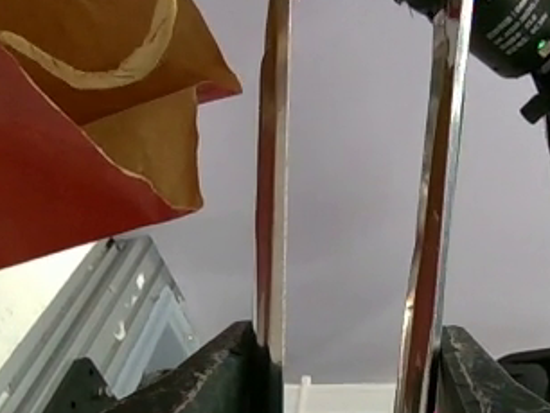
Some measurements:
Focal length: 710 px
Does the surface at [549, 74] sit beyond the 50 cm mark from the camera?
no
Does the surface at [425, 67] sit beyond the 27 cm mark from the camera?
yes
Does the surface at [520, 126] sit beyond the 100 cm mark from the camera?
no
Does the surface at [166, 216] sit beyond the 50 cm mark from the camera?
no
Does the surface at [42, 144] sit beyond the 50 cm mark from the camera?
no
